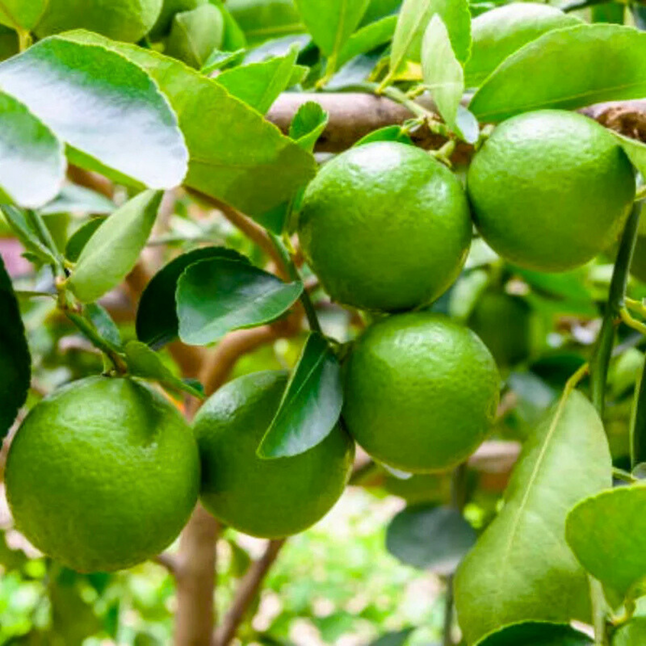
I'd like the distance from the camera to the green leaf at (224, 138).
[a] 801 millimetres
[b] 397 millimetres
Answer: b
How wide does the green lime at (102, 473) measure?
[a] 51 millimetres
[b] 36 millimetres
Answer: a
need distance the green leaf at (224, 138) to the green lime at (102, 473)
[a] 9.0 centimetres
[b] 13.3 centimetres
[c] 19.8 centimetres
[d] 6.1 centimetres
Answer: a
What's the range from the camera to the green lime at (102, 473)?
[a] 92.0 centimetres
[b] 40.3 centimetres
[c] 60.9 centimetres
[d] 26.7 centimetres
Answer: b
